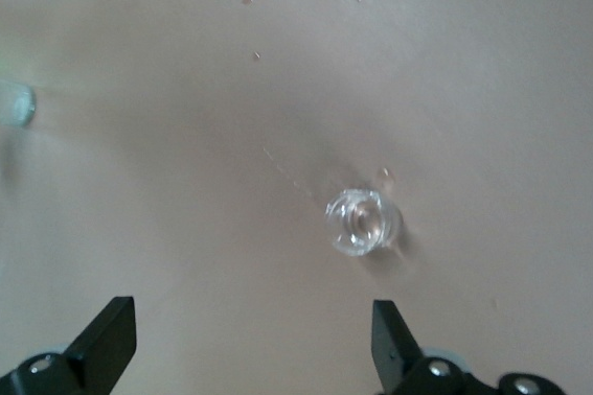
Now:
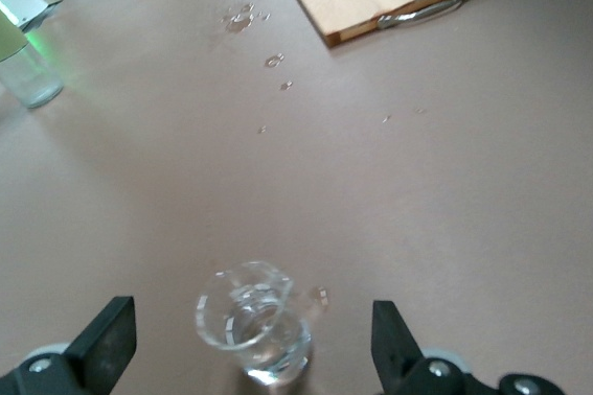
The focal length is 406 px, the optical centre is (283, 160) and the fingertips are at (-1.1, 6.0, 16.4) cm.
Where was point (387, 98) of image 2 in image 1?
out of view
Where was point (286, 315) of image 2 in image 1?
[375, 202]
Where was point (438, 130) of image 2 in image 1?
out of view
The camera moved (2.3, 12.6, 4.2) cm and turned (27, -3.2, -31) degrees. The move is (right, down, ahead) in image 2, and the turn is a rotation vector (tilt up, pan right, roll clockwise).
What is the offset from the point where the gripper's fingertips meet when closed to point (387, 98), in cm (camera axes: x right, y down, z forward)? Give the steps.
Match in image 1: out of view, so can't triangulate
Depth by eye ~ 37.4 cm
Right of the camera = (x - centre x) * depth / focal length = (387 - 283) * 37.4 / 406 = 9.6 cm
Down from the camera = (y - centre y) * depth / focal length = (98 - 160) * 37.4 / 406 = -5.7 cm
Offset = (right, down, depth) - fingertips = (9.6, -5.7, 37.4) - (-1.1, 6.0, 16.4) = (10.7, -11.7, 21.0) cm
If I closed now, would that point be between the fingertips? no
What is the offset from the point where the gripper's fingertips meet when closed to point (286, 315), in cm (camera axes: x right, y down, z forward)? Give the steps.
Match in image 1: (375, 202)
Lens distortion: small
With the camera's turn undone = (375, 202) rotated by (-27, 3.2, 31) degrees = (319, 478)
Parallax in y = 478 - 315 = 163 px
Pixels from centre = 478 - 160 = 318 px
Depth = (focal length * move down - pixels from centre * move ahead) / parallax = (406 * 12.6 - 318 * 4.2) / 163 = (5115.6 - 1335.6) / 163 = 3780 / 163 = 23.2 cm
Right of the camera = (x - centre x) * depth / focal length = (286 - 283) * 23.2 / 406 = 0.2 cm
Down from the camera = (y - centre y) * depth / focal length = (315 - 160) * 23.2 / 406 = 8.9 cm
Offset = (right, down, depth) - fingertips = (0.2, 8.9, 23.2) - (-1.1, 6.0, 16.4) = (1.3, 2.9, 6.8) cm
If I closed now, would that point be between the fingertips? no
